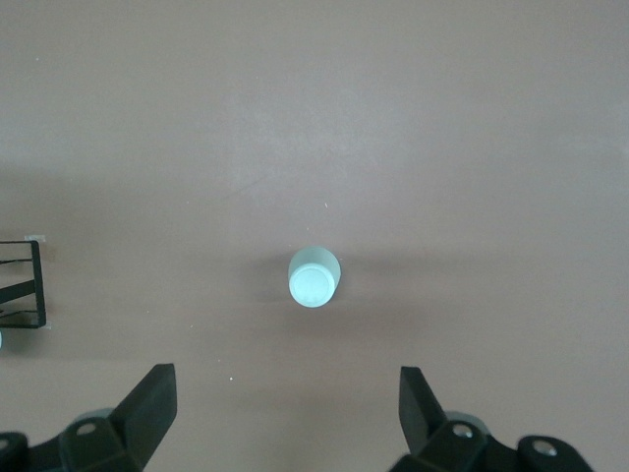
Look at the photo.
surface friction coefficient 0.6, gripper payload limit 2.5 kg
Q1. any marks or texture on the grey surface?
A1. mostly plain, a few tiny white specks

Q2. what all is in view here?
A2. pale mint cup, black rack-like frame, two black gripper fingers, grey surface

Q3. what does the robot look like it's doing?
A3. The open gripper seems to be lining up to pick up an object from the surface.

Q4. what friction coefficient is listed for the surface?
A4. 0.6

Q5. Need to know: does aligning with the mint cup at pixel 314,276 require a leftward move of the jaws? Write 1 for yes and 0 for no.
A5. 0

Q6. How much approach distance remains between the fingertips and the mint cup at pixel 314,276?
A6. Around 30.1 centimetres.

